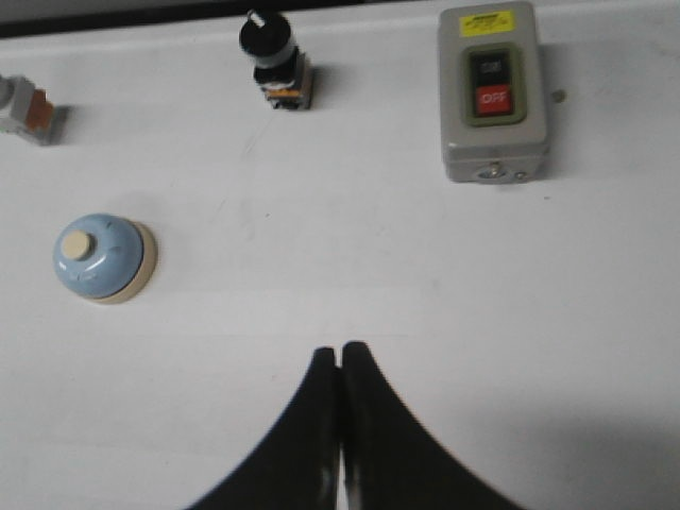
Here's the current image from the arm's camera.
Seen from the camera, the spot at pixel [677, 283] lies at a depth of 30 centimetres.
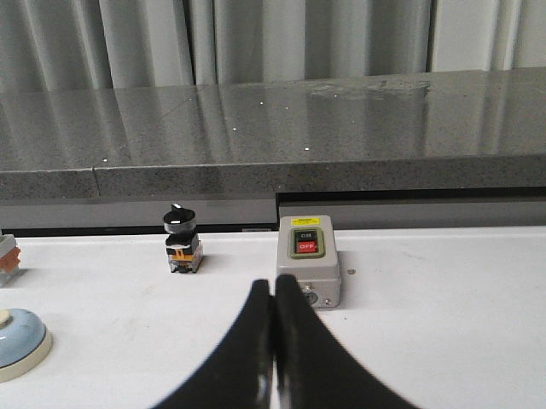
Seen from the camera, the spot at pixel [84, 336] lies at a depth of 38 centimetres.
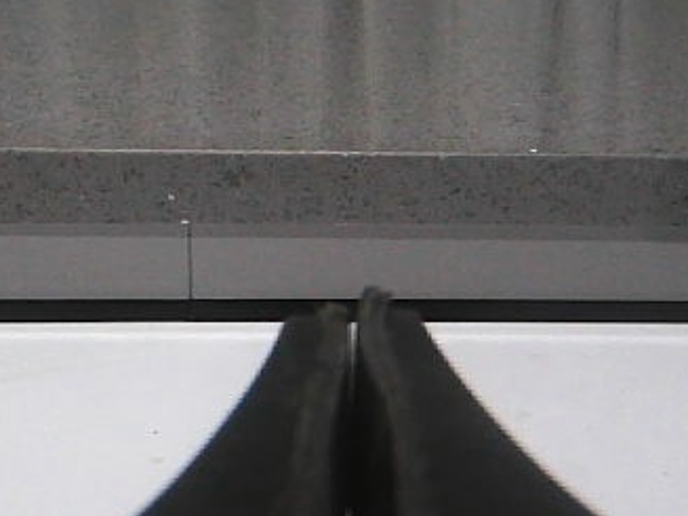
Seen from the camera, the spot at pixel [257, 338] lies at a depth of 54 centimetres.
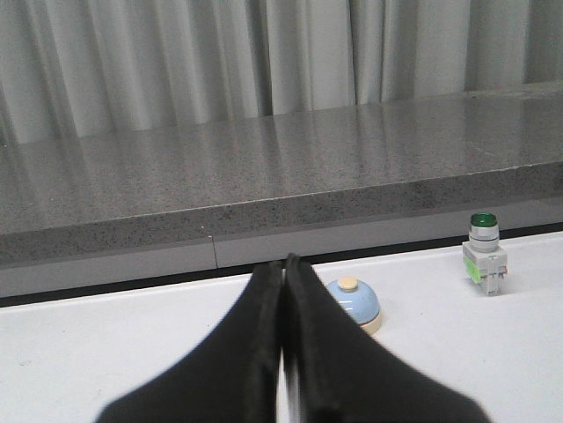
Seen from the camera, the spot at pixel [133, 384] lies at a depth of 39 centimetres.
